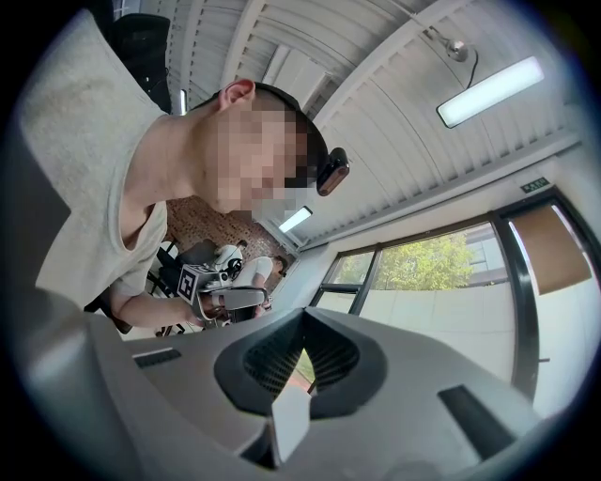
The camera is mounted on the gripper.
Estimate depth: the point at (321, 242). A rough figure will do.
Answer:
In this image, the depth of the point at (321, 242) is roughly 349 cm.
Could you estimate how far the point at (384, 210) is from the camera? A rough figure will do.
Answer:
The range from the camera to the point at (384, 210) is 216 cm.
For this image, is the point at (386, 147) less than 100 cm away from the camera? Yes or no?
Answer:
No.
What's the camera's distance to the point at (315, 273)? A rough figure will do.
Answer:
The image puts the point at (315, 273) at a depth of 285 cm.
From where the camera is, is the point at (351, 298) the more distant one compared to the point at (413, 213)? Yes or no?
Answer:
Yes.
